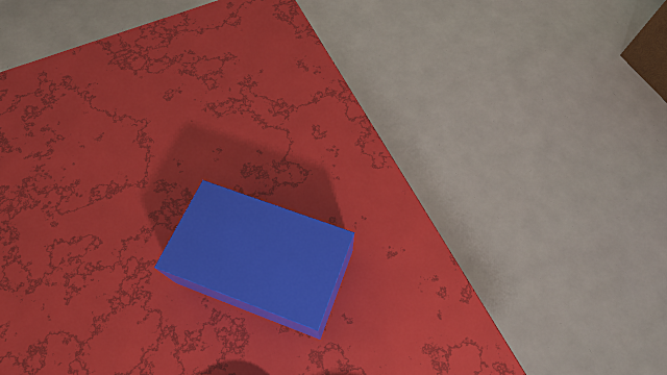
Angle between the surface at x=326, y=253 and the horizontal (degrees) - 0 degrees
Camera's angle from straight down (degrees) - 25 degrees
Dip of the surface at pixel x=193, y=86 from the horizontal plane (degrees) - 0 degrees
